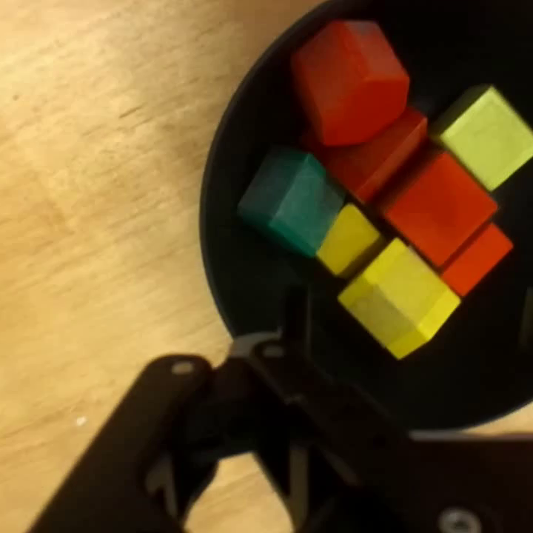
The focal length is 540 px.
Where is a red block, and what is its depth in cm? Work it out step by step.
Pixel: (443, 207)
Edges: (405, 175), (470, 238)
Apparent size = √((470 - 405)² + (238 - 175)²) = 91 px
Physical size ≈ 3.8 cm
Distance = focal length · physical size / apparent size = 540 · 3.8 / 91 = 22.5 cm
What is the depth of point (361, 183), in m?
0.222
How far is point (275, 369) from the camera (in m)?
0.114
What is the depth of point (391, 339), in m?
0.241
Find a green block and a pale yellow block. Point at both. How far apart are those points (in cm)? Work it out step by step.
Green block: pixel (293, 200), depth ≈ 21.6 cm
Pale yellow block: pixel (490, 138), depth ≈ 21.6 cm
Gap in the image plane ≈ 8.2 cm
Depth gap = 21.6 - 21.6 = 0.0 cm
Distance = √(gap in the image plane² + depth gap²) = √(8.2² + 0.0²) = 8.2 cm
